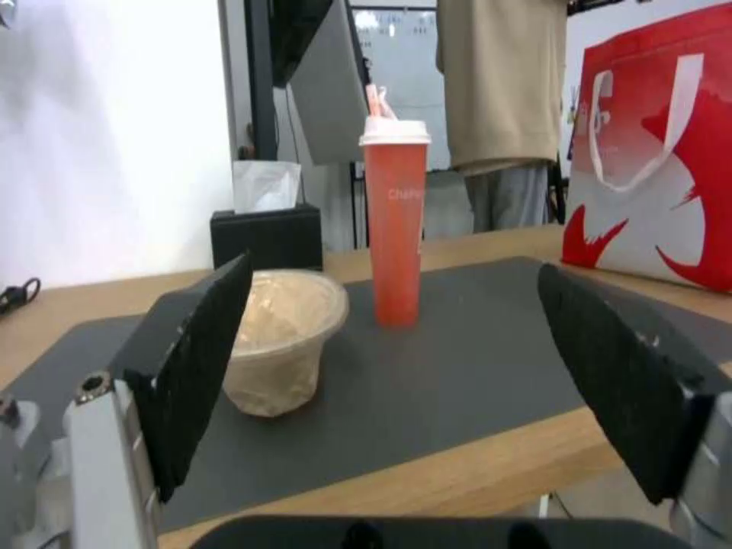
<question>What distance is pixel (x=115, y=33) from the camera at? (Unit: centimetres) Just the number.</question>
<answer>68.4</answer>
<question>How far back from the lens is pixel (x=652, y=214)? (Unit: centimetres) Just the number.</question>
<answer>52.7</answer>
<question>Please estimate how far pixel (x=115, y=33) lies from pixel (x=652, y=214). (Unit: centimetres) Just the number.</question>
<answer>93.4</answer>
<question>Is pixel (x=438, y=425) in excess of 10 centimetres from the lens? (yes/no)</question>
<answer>yes</answer>
